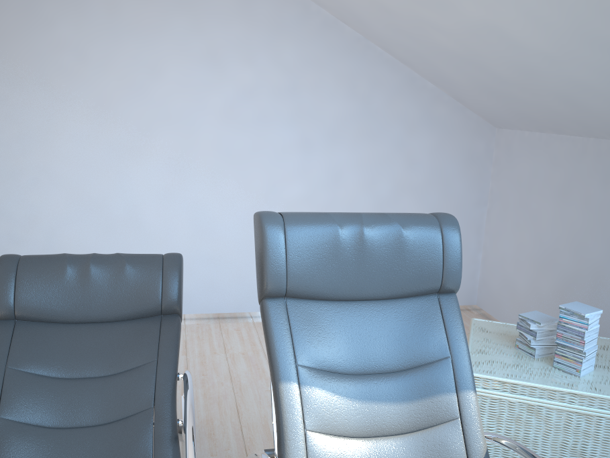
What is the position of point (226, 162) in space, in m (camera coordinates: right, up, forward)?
(-0.56, 0.47, 4.27)

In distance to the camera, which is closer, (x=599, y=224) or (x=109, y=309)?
(x=109, y=309)

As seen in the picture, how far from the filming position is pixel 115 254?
2553 millimetres

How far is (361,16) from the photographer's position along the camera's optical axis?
12.6 feet

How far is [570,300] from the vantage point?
3766 mm

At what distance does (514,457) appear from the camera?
261 cm

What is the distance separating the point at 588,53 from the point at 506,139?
2.00m

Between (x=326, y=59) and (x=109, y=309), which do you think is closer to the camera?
(x=109, y=309)

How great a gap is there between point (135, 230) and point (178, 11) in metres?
1.52

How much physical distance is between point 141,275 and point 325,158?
2199 millimetres

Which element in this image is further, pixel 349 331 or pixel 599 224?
pixel 599 224

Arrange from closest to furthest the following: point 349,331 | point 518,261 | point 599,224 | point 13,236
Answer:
1. point 349,331
2. point 599,224
3. point 13,236
4. point 518,261

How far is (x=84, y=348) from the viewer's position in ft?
7.67

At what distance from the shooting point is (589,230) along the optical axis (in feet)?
11.8

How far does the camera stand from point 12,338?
2300 millimetres

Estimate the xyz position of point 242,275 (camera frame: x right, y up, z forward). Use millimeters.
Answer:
(-467, -350, 4470)

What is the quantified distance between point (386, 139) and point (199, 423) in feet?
8.16

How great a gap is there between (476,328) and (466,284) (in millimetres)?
1821

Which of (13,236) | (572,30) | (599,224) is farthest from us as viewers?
(13,236)

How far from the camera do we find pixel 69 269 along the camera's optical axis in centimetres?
246

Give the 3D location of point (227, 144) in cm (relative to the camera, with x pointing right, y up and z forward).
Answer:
(-55, 60, 424)

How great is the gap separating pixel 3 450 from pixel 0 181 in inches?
97.5

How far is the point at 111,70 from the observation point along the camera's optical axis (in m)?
3.98
